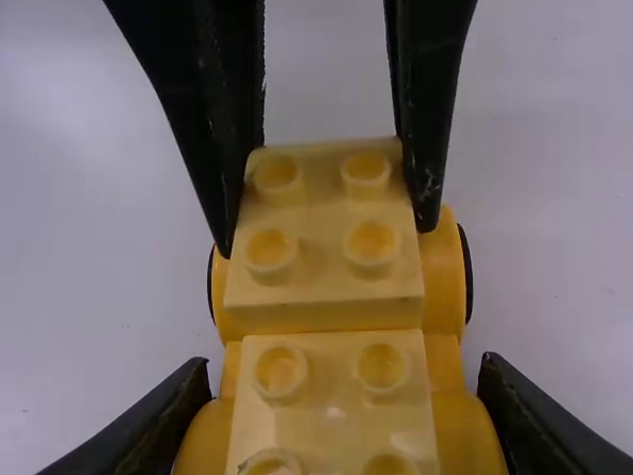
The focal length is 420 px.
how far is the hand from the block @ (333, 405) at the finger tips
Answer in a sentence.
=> The Euclidean distance from the gripper fingertips to the block @ (333, 405) is 32 mm.
